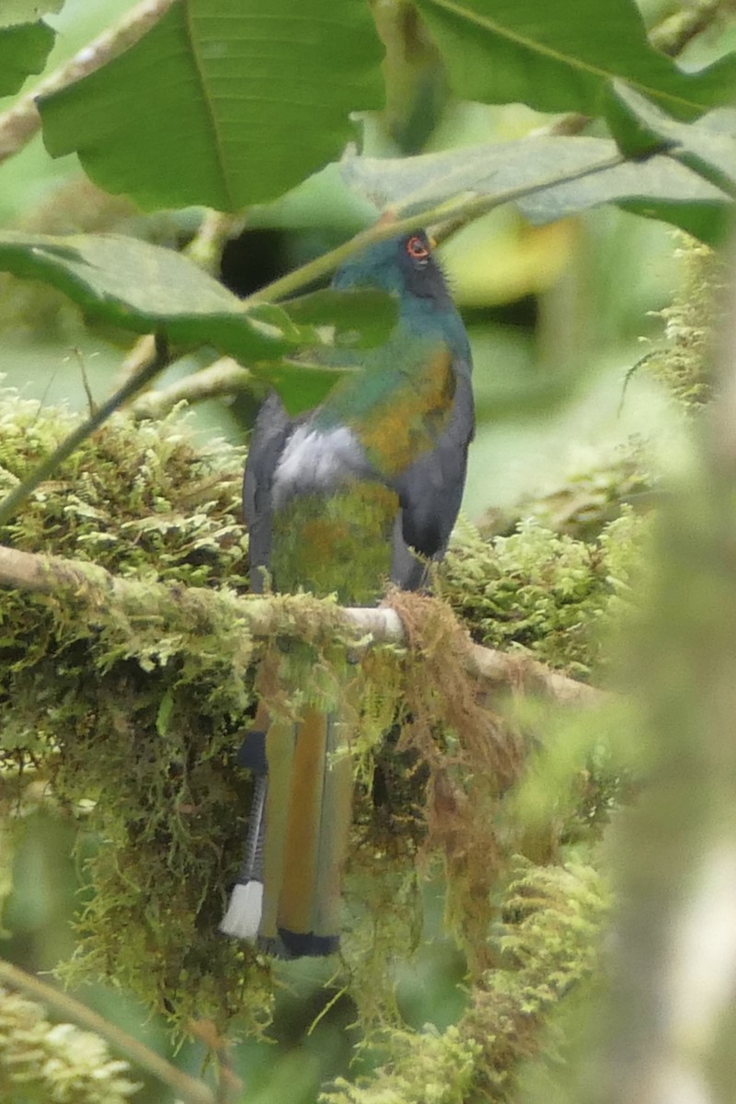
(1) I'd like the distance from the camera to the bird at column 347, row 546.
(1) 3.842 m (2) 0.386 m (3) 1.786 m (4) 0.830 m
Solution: (4)
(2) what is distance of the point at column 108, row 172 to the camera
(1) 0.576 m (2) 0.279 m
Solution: (1)
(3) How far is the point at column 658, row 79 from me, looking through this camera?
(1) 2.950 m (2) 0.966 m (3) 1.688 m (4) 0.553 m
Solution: (4)
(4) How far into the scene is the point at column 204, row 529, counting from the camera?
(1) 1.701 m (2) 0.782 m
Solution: (2)
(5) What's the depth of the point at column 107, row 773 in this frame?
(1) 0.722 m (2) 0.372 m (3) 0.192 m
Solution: (1)
